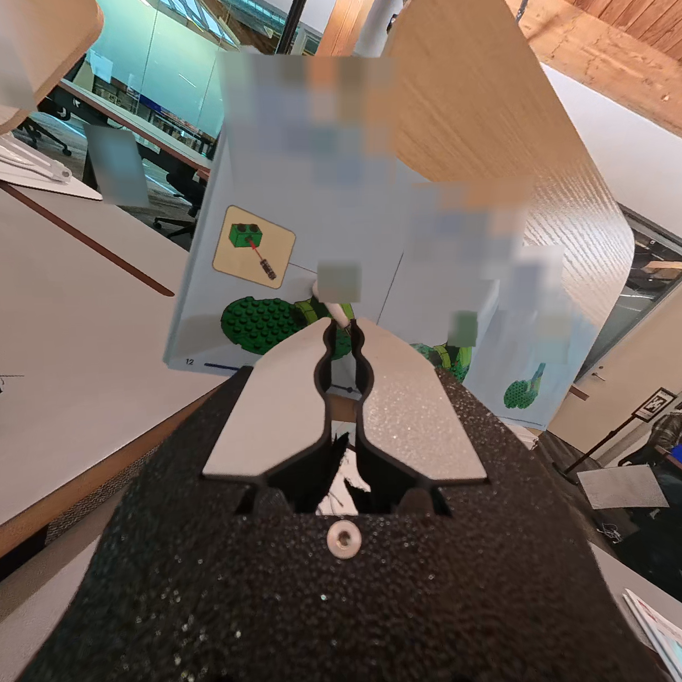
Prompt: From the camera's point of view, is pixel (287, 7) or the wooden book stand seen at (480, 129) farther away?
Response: pixel (287, 7)

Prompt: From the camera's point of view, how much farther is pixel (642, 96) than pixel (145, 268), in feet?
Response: 7.2

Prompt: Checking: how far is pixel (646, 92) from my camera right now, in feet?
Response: 8.5

